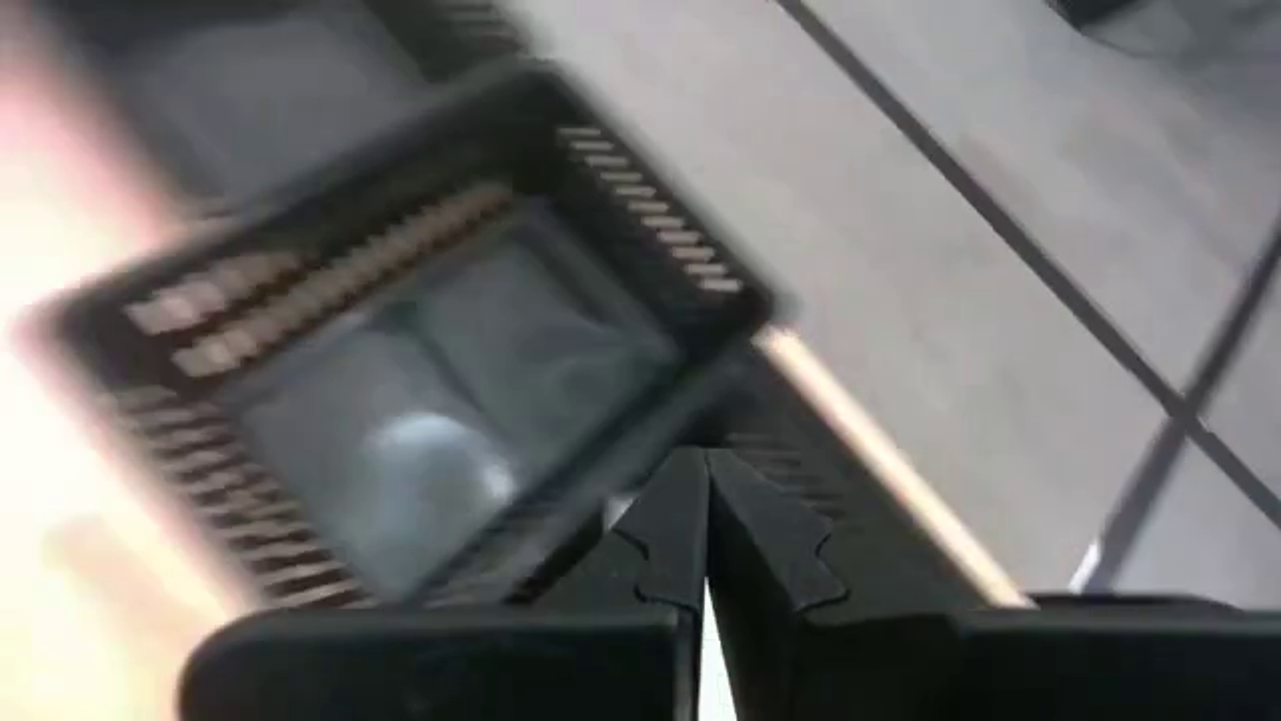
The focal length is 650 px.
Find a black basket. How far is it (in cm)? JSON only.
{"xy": [193, 327], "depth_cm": 17.0}
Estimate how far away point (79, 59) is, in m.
0.216
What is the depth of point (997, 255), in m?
1.435
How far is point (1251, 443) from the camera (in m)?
1.447
